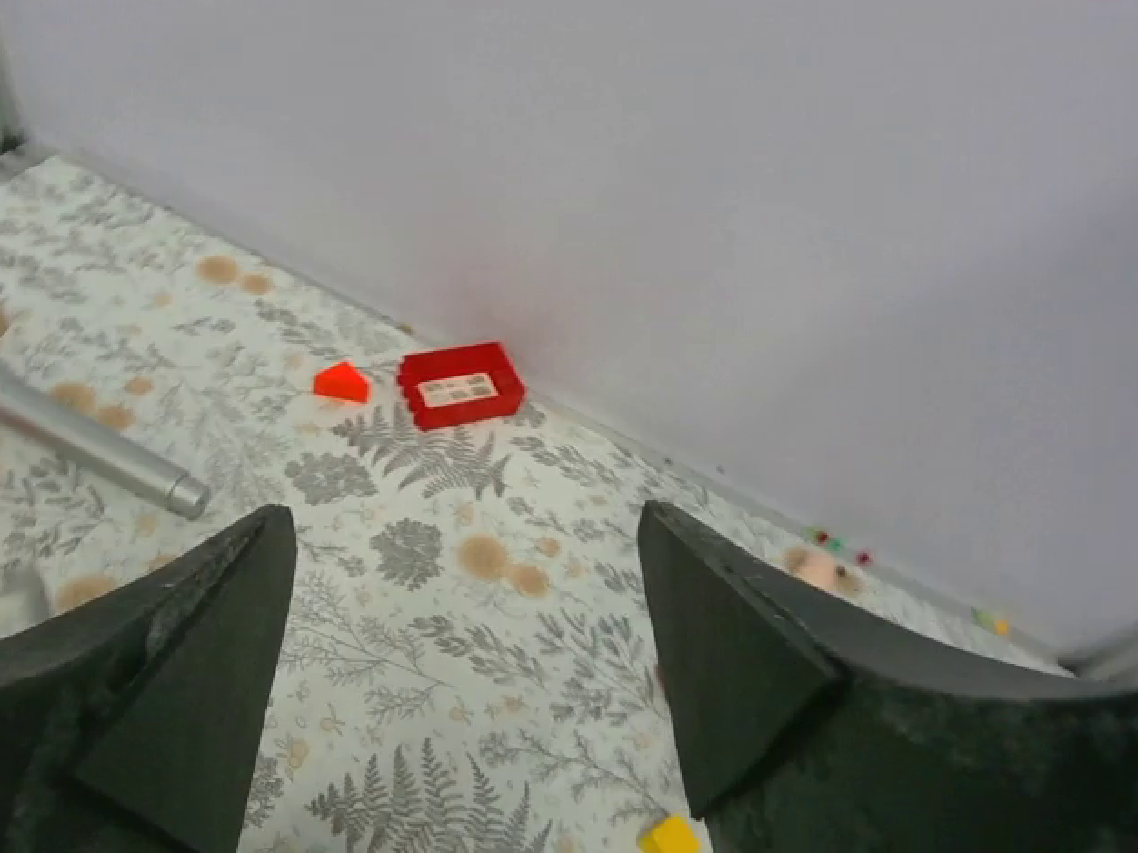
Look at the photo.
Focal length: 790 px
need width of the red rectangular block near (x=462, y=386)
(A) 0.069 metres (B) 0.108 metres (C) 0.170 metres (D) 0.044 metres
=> (A)
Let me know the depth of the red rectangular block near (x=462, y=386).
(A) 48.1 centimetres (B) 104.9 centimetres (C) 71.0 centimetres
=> (C)
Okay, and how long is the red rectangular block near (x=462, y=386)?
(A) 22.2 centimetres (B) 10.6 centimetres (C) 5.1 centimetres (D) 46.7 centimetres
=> (B)
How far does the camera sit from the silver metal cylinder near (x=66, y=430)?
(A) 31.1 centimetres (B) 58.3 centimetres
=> (B)
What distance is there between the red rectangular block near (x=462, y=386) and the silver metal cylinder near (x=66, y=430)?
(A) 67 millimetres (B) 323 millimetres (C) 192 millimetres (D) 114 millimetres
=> (B)
